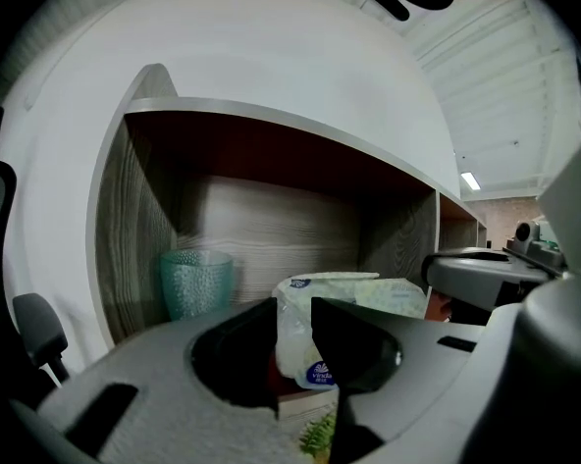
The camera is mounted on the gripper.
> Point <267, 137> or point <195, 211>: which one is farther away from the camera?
point <195, 211>
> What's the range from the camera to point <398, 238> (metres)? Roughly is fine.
0.19
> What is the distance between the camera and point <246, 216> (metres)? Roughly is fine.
0.21
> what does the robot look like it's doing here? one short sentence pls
The gripper seems to be picking up or placing a soft plastic packet at a shelf.
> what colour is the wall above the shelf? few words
White
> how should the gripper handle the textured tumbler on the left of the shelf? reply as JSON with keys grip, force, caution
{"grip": "close on opposite sides of the tumbler, keeping it upright", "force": "gentle but firm", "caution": "it may be breakable, so avoid knocking it against the shelf wall"}
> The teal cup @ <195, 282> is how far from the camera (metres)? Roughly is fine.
0.12
